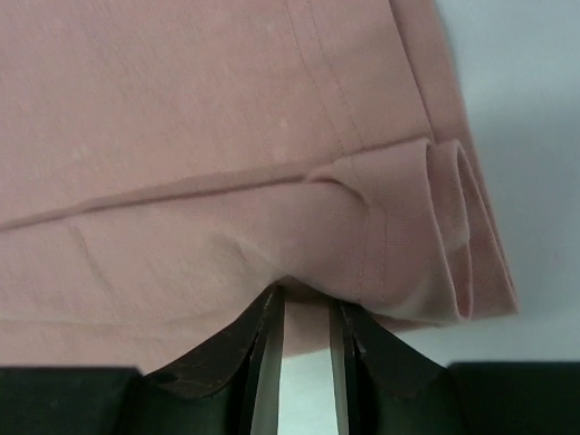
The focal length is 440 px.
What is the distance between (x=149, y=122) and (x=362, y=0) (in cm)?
7.5

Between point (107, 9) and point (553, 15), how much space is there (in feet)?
0.407

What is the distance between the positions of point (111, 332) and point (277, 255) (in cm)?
8.6

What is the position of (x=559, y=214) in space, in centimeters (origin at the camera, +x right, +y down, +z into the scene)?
(8.0, -0.1, 12.7)

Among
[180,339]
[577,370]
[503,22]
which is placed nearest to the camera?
[577,370]

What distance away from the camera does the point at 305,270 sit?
0.137 metres

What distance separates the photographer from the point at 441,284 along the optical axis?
5.01 inches

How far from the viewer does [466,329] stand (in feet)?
0.474

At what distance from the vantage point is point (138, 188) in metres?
0.153

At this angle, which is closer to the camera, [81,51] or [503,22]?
[503,22]

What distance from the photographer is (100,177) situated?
0.155m

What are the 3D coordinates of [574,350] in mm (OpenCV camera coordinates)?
(95, 44, 140)

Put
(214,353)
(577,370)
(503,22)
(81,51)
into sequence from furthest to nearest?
1. (81,51)
2. (503,22)
3. (214,353)
4. (577,370)

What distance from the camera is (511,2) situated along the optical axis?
0.112m

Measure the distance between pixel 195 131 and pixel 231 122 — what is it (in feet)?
0.042

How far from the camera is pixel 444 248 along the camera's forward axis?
129 millimetres

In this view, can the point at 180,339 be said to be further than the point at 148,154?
Yes

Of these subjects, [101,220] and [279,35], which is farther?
[101,220]

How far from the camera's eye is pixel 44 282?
174 mm

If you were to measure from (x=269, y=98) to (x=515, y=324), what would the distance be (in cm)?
10.8

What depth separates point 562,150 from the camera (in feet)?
0.396

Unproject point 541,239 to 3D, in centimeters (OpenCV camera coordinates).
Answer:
(7.6, 0.7, 13.0)

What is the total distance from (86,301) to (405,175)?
12.9cm
